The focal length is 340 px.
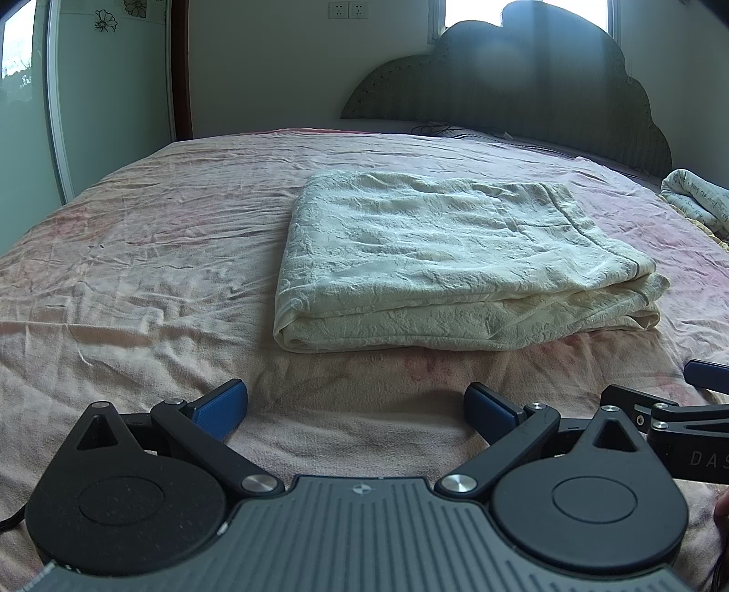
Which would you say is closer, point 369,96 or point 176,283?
point 176,283

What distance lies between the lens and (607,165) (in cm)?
129.2

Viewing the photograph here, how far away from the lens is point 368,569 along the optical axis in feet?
0.136

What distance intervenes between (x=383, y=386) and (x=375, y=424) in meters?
0.020

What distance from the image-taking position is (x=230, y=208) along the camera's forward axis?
30.9cm

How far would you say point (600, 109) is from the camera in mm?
1213

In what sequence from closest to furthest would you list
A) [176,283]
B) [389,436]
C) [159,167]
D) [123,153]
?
[389,436] → [176,283] → [159,167] → [123,153]

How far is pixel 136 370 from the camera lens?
0.145 metres

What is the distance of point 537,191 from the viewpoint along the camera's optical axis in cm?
30.1

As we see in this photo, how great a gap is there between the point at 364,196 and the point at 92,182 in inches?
38.67

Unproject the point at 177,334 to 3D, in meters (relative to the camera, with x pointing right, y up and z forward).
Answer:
(-0.100, -0.013, 0.167)

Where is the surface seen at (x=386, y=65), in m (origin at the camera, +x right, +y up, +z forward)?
(0.109, 1.034, 1.177)

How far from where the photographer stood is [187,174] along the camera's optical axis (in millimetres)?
417

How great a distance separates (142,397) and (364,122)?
4.852ft

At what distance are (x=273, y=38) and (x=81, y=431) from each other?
63.12 inches

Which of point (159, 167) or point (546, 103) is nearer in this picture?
point (159, 167)

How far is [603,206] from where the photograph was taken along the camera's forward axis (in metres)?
0.430

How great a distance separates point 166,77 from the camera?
103.0 cm

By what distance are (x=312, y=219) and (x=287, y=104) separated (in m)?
1.378

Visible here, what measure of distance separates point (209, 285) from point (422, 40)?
151.9 cm

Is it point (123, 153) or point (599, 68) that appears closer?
point (123, 153)

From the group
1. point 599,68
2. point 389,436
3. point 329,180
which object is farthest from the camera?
point 599,68

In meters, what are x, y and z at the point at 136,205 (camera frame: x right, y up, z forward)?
(-0.260, 0.122, 0.322)
